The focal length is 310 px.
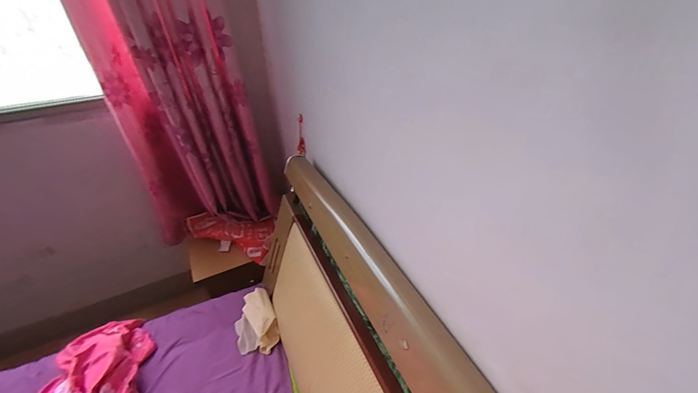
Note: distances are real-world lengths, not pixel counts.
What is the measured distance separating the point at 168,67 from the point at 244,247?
0.719 metres

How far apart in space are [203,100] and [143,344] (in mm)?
796

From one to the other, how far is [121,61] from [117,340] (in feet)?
2.619

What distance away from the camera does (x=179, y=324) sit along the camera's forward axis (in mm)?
1055

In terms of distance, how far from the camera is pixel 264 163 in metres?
1.327

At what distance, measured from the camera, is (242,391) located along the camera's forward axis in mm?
881

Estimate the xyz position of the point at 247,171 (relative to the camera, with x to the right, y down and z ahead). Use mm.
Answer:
(-419, -102, 1299)

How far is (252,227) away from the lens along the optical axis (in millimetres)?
1386

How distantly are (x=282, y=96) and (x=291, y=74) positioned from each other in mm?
87

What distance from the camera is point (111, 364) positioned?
866 millimetres

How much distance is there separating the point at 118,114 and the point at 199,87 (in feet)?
0.800

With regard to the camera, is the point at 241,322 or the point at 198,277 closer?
the point at 241,322

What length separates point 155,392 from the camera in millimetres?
880

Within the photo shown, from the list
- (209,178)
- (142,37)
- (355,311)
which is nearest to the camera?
(355,311)

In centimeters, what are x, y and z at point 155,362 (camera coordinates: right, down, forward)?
(-58.6, 50.4, 95.1)

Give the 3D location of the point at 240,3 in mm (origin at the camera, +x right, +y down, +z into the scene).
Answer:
(-332, -589, 957)

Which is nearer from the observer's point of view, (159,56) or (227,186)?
(159,56)

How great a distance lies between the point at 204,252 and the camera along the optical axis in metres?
1.387

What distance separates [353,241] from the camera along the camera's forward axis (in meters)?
0.642

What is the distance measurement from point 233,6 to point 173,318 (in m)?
1.030

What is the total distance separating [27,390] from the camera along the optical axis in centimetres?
94.5

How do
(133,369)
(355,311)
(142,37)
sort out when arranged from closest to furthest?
(355,311) < (142,37) < (133,369)

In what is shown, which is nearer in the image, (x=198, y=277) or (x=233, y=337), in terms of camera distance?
(x=233, y=337)
